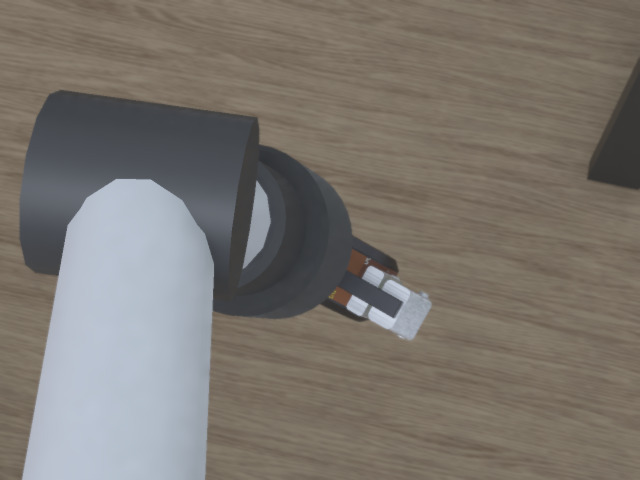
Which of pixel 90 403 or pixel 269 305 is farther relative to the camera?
pixel 269 305

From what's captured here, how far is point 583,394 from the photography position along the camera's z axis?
5.544 feet

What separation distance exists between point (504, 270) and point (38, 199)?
147.2 cm

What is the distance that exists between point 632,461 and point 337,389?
1.361 feet

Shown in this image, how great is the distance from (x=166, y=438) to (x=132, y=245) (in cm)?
6.2

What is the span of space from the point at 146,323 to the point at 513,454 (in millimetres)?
1412

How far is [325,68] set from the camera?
1.909 metres

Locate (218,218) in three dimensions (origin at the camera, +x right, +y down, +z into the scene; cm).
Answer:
(-2.8, -0.6, 33.7)

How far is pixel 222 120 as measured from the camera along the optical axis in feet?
1.153

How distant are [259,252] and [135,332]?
13.8 centimetres

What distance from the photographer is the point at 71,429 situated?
0.899ft

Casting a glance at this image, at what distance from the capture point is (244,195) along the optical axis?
358 mm

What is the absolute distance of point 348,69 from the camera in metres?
1.909

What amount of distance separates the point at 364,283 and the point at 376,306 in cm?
1.1

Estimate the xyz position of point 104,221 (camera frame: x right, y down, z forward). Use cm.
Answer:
(-5.8, -0.5, 32.6)

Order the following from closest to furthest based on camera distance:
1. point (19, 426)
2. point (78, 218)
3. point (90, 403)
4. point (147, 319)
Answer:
point (90, 403), point (147, 319), point (78, 218), point (19, 426)

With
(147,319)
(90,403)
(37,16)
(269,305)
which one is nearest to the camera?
(90,403)

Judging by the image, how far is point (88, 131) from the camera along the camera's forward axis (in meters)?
0.343

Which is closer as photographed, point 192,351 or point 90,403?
point 90,403

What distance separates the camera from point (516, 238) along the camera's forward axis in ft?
5.875

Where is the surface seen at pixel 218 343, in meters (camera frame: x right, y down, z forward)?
(-0.143, 0.146, 1.705)

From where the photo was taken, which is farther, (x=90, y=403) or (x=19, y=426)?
(x=19, y=426)

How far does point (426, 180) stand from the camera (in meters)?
1.828
